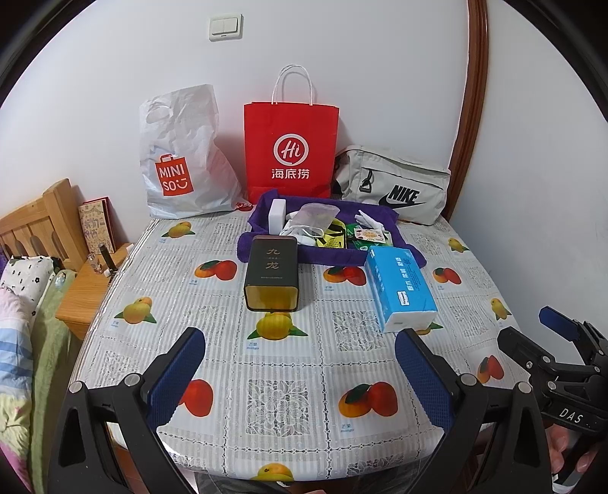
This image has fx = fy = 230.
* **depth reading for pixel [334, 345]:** 0.33 meters
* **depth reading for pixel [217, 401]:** 0.25 meters
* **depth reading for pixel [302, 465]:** 0.20 meters
